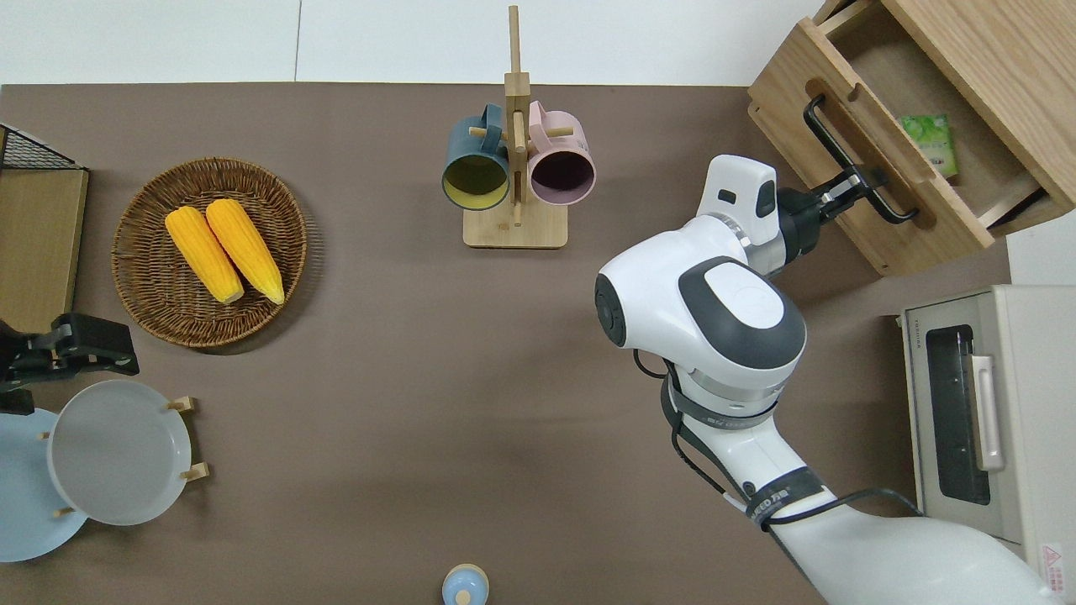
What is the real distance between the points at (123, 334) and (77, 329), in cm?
4.6
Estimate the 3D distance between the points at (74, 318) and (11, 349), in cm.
4.1
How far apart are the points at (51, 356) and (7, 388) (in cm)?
5.3
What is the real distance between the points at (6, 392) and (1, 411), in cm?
1.7
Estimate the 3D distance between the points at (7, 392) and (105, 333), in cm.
12.3
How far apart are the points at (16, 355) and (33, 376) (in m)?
0.032
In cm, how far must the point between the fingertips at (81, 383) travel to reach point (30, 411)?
4.4
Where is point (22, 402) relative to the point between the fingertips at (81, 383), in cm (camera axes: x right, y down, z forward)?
-3.8, 1.4, -1.6
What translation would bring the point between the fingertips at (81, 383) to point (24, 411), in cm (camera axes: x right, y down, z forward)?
-3.5, 2.1, -1.7
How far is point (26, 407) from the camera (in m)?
0.505
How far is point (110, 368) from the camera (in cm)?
48.8
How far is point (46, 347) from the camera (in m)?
0.429
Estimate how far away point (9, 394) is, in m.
0.492
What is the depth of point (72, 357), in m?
0.459
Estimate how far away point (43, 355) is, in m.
0.428
